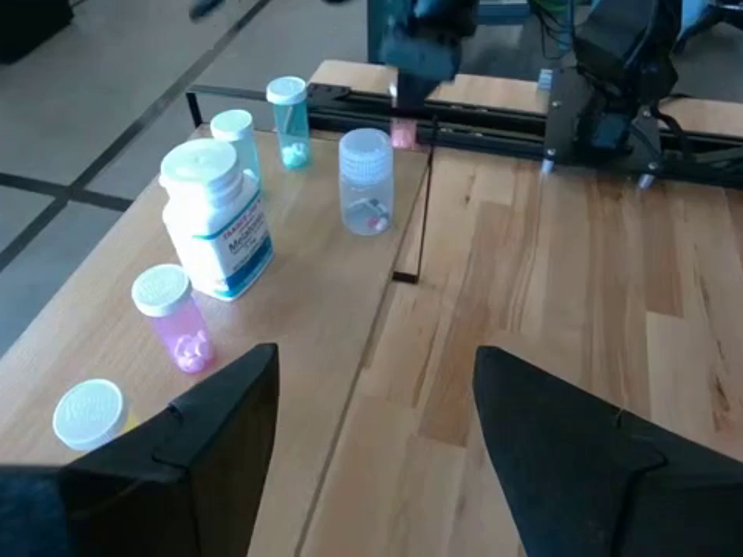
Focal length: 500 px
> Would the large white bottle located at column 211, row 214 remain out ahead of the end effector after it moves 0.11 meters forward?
Yep.
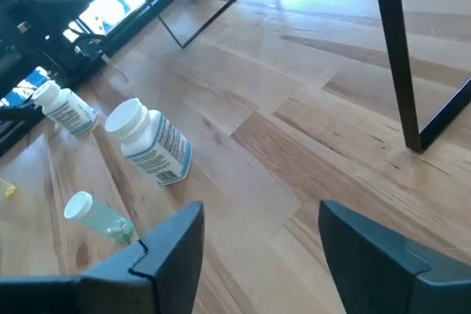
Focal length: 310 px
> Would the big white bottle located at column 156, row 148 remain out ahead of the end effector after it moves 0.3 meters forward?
Nope.
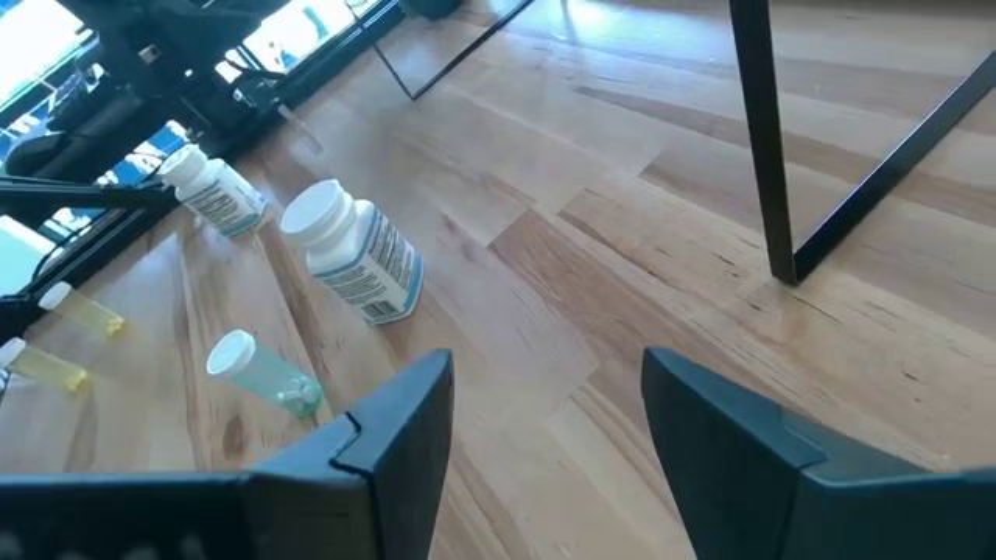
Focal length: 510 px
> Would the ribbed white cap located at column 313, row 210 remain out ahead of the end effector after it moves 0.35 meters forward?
Nope.
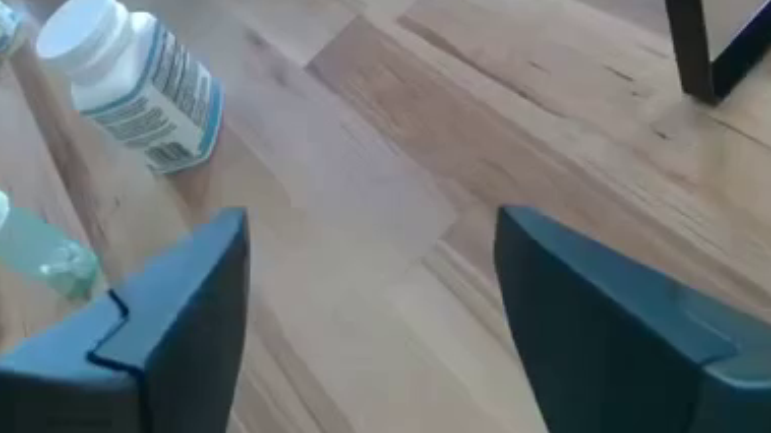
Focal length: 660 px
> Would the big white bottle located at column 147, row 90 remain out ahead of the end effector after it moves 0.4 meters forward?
Nope.
